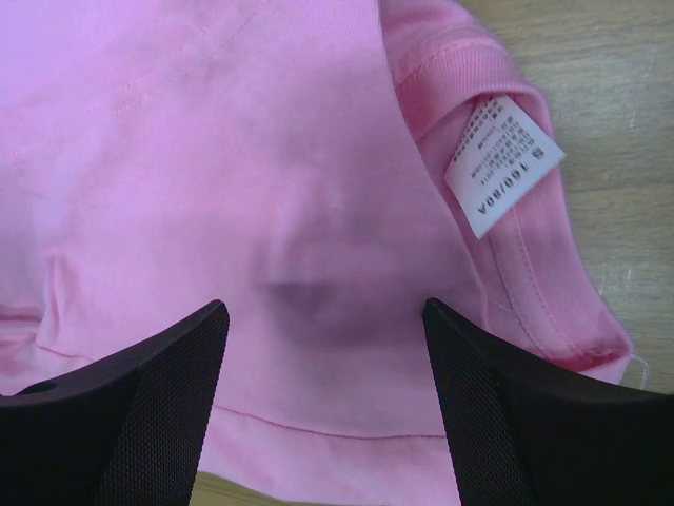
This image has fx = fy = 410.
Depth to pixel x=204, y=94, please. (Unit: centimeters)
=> 15.1
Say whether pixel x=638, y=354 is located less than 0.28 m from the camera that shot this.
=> yes
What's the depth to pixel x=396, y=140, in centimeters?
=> 13.3
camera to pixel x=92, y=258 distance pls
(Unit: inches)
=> 7.4
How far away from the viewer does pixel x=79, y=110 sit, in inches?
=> 6.7
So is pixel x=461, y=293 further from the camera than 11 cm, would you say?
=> yes
